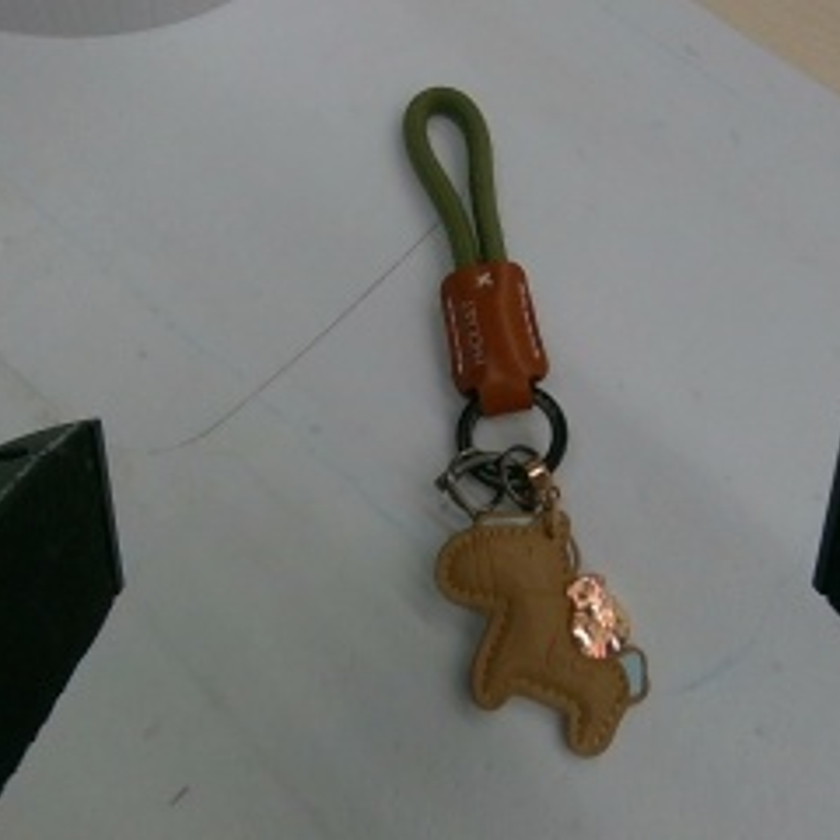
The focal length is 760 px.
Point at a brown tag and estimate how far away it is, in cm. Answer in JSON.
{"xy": [502, 362], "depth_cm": 19.0}
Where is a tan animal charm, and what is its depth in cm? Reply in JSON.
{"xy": [558, 638], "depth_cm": 17.1}
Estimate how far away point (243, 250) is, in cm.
21.2
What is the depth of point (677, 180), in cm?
23.0
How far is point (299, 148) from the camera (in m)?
0.225
